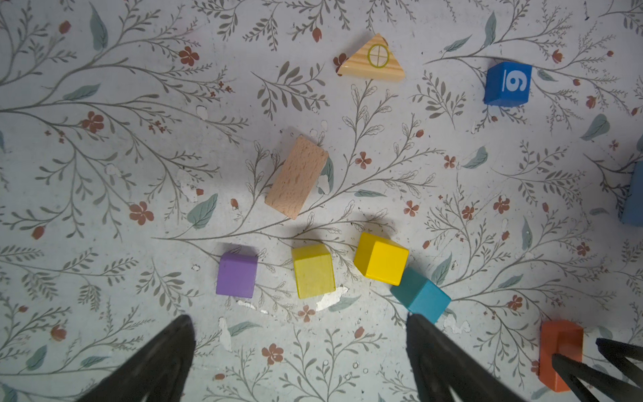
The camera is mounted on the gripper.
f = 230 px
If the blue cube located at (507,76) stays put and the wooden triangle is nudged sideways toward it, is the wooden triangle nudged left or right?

right

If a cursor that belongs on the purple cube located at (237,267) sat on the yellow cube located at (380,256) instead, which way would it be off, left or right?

right

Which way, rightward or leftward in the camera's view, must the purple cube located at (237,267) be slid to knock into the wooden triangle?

rightward

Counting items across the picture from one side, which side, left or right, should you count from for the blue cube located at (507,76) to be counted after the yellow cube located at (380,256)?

left

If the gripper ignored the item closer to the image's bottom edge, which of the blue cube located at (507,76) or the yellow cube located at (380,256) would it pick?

the blue cube

